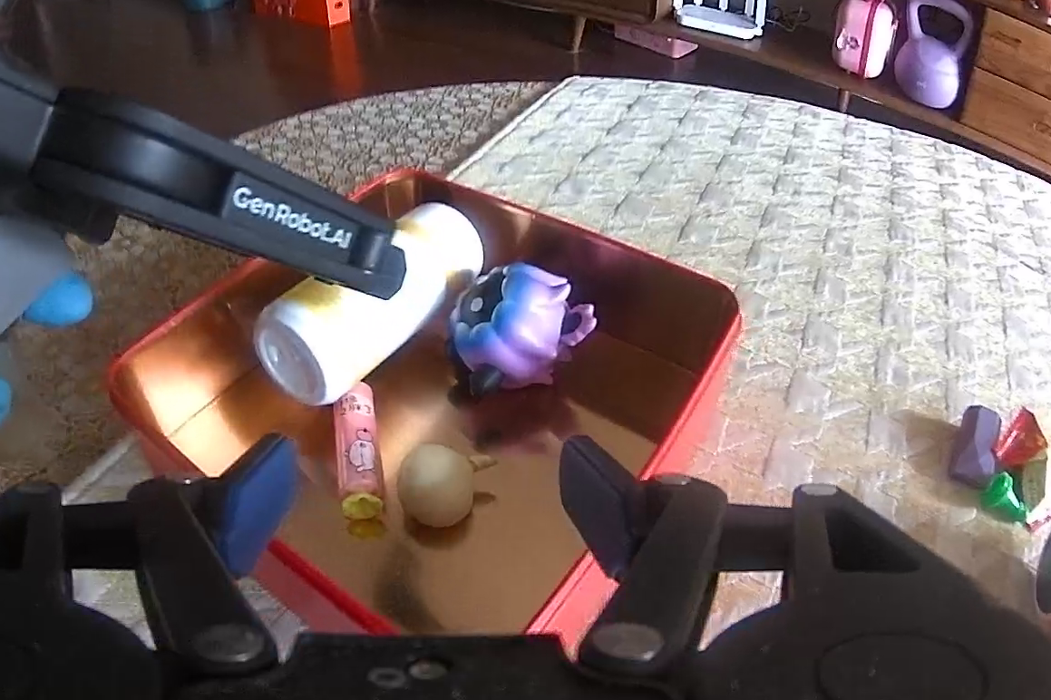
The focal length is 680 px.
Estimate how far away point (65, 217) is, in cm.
14.3
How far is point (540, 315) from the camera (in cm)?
26.2
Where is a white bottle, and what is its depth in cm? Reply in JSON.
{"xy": [320, 336], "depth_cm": 24.3}
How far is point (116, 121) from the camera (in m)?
0.114
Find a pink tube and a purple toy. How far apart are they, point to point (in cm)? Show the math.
Pink tube: pixel (355, 431), depth ≈ 25.6 cm
Purple toy: pixel (512, 324), depth ≈ 25.8 cm
Offset across the image ≈ 7.3 cm
Depth offset = 25.8 − 25.6 = 0.2 cm
Straight-line distance = √(offset across the image² + depth offset²) = √(7.3² + 0.2²) = 7.3 cm
